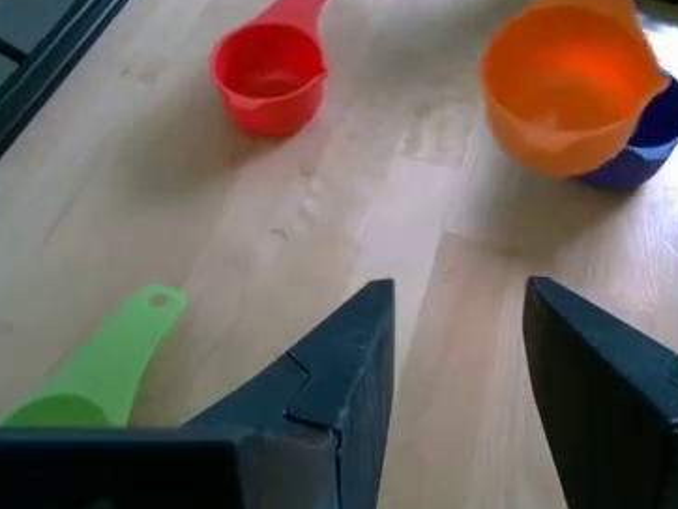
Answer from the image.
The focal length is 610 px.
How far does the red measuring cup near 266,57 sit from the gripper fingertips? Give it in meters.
about 0.363 m
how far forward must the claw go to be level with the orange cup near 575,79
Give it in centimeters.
about 19.4 cm
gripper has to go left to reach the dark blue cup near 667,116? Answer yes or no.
no
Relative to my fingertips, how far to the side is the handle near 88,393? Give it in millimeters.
165 mm left
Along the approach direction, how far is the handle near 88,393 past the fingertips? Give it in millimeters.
about 147 mm
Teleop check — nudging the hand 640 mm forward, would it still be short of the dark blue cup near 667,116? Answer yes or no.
no
